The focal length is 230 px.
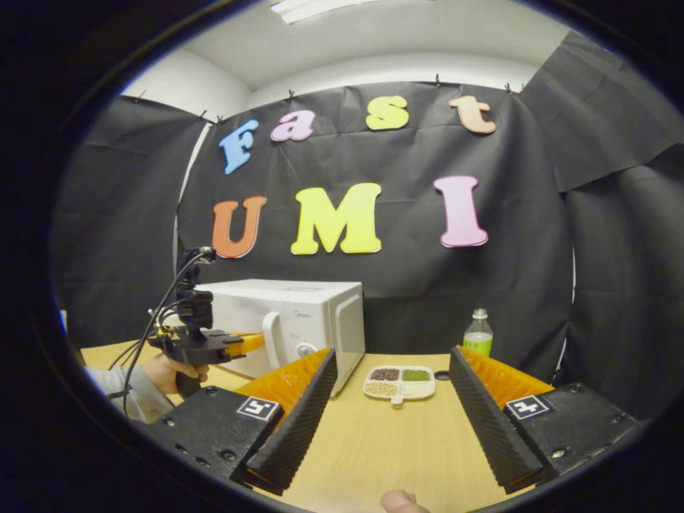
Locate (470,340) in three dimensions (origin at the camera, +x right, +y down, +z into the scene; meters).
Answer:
(0.243, 0.188, 0.364)

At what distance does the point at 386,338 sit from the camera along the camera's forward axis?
705 mm

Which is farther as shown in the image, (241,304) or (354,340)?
(354,340)

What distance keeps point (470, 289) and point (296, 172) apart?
2.802ft

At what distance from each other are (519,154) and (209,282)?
1.503 m

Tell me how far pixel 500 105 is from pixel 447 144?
0.431m

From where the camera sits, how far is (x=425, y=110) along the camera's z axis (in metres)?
0.750

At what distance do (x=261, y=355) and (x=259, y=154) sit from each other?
3.233ft

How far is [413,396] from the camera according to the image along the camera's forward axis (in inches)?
14.75

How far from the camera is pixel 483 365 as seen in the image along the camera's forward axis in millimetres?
103

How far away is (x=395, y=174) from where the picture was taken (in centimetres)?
77.3

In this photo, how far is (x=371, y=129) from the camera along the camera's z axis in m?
0.820

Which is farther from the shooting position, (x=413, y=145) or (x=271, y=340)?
(x=413, y=145)

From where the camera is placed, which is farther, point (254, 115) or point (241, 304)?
point (254, 115)

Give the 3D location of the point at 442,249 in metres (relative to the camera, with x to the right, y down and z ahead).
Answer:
(0.318, -0.028, 0.678)

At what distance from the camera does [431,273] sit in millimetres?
683

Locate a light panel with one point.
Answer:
(311,8)

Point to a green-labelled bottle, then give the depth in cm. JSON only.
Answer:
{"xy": [477, 333], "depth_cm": 35.9}

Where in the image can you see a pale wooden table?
(382,442)

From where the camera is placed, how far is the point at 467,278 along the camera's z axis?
2.109 feet
